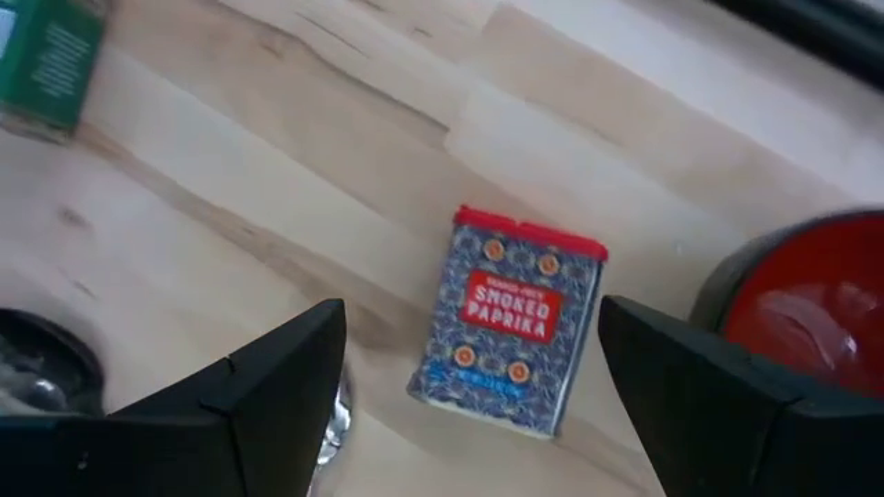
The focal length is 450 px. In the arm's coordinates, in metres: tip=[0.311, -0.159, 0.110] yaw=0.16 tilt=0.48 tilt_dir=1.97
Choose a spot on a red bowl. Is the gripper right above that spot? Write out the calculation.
Red bowl: at (808, 296)
Going straight down, the gripper lands at: (487, 309)
Error right in the picture ≈ 0.135 m
Error up in the picture ≈ 0.007 m
Picture right, in the arm's axes = (cos(yaw), sin(yaw)) = (cos(0.16), sin(0.16)) = (0.987, 0.159)
Picture up, in the arm's axes = (-sin(yaw), cos(yaw)) = (-0.159, 0.987)
Move = error right · picture right + error up · picture up = 0.135 · (0.987, 0.159) + 0.007 · (-0.159, 0.987) = (0.132, 0.028) m
Target = tip + move = (0.311, -0.159) + (0.132, 0.028) = (0.443, -0.131) m
Distance to move = √(0.132² + 0.028²) = 0.135 m
Lined up (within 0.02 m)? 0.135 ≥ 0.02, so no
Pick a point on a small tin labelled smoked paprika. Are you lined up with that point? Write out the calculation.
Small tin labelled smoked paprika: at (510, 329)
Going straight down, the gripper lands at: (487, 309)
Error right in the picture ≈ 0.009 m
Error up in the picture ≈ -0.008 m
Picture right, in the arm's axes = (cos(yaw), sin(yaw)) = (cos(0.16), sin(0.16)) = (0.987, 0.159)
Picture up, in the arm's axes = (-sin(yaw), cos(yaw)) = (-0.159, 0.987)
Move = error right · picture right + error up · picture up = 0.009 · (0.987, 0.159) + (-0.008) · (-0.159, 0.987) = (0.010, -0.006) m
Target = tip + move = (0.311, -0.159) + (0.010, -0.006) = (0.321, -0.165) m
Distance to move = √(0.010² + (-0.006)²) = 0.012 m
Lined up (within 0.02 m)? 0.012 < 0.02, so yes
